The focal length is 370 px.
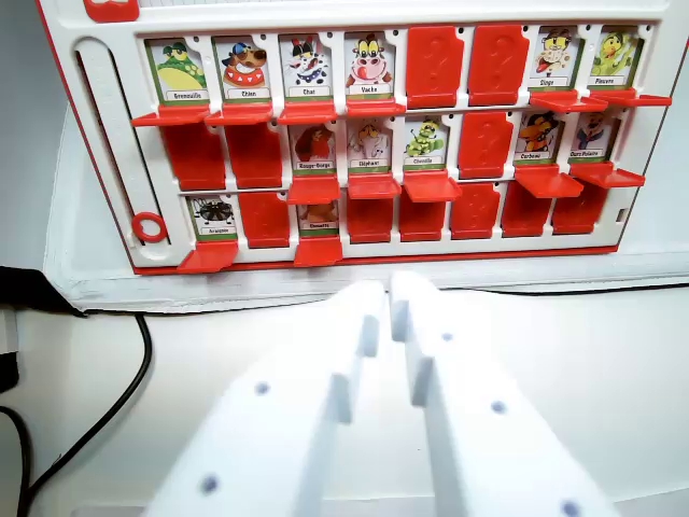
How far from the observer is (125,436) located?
9.09 inches

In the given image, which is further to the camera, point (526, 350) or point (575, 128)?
point (526, 350)

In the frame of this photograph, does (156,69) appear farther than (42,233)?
No

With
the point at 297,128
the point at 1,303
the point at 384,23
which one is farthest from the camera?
the point at 1,303

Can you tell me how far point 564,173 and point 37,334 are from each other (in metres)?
0.350

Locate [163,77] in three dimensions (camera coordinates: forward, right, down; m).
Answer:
(0.190, -0.093, -0.085)

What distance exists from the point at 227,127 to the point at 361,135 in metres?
0.073

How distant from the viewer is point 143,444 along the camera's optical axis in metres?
0.230

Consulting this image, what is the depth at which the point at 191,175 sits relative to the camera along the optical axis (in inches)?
8.37

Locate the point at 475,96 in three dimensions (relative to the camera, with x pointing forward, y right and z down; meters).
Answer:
(0.199, 0.069, -0.079)

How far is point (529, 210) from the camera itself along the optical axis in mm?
232

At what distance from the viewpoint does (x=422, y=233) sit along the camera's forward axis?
236 mm

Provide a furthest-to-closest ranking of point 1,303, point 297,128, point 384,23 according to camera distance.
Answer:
point 1,303, point 297,128, point 384,23

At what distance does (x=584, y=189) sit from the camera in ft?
0.742

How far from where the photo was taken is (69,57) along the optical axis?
17.9cm

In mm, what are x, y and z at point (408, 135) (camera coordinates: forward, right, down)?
(212, 36, -62)

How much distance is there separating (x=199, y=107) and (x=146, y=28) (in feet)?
0.131

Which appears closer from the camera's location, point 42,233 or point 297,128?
point 297,128

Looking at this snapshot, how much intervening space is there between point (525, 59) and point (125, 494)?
1.088 feet

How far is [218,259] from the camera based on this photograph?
0.737 feet

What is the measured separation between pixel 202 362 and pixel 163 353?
0.090 ft

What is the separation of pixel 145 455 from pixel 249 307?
0.105 meters

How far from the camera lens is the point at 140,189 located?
0.711ft
